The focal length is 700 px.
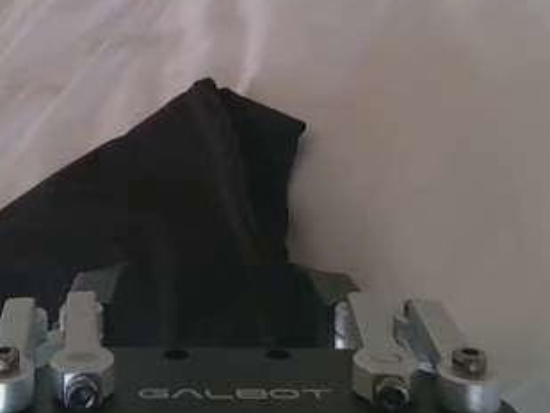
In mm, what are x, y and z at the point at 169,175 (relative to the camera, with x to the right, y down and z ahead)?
(-45, -13, 292)

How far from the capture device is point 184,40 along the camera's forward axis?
41.2 cm

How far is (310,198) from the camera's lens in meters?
0.26

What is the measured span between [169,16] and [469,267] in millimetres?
317

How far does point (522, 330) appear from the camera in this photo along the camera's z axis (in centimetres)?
17.9

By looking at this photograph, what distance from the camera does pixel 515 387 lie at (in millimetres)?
173

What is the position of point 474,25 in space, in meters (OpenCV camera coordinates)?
(0.072, -0.066, 0.258)

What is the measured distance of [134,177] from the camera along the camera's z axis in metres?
0.30

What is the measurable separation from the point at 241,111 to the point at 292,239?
7.2 cm

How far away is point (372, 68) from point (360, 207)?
0.228ft

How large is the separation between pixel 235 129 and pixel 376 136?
6.1cm

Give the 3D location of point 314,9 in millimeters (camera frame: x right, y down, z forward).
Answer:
(19, -96, 335)

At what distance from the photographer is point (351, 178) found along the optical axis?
24.9 cm

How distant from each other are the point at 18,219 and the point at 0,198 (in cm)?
8.4

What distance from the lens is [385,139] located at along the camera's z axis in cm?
25.0

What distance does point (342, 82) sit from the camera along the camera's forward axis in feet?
0.94

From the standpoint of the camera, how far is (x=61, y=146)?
1.325ft
